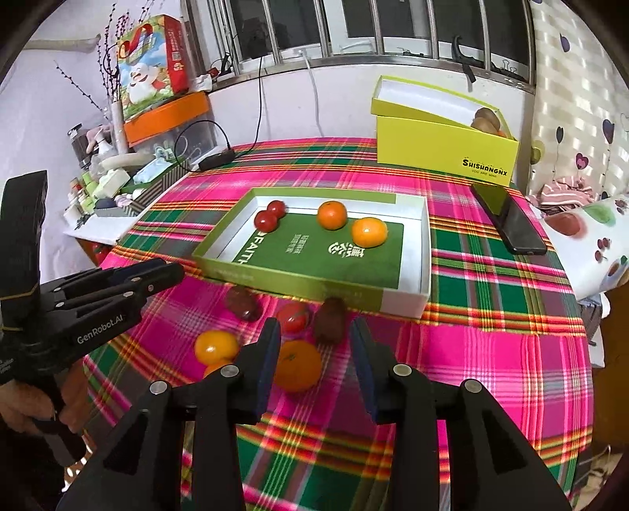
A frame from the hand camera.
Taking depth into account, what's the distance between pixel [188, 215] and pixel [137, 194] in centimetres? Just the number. 22.9
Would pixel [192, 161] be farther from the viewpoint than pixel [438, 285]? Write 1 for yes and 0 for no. 1
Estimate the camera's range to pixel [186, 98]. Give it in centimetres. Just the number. 51.0
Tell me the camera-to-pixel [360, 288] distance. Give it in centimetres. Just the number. 19.2
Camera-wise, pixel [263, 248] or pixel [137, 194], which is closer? pixel [263, 248]
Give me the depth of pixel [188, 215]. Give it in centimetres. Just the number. 39.2
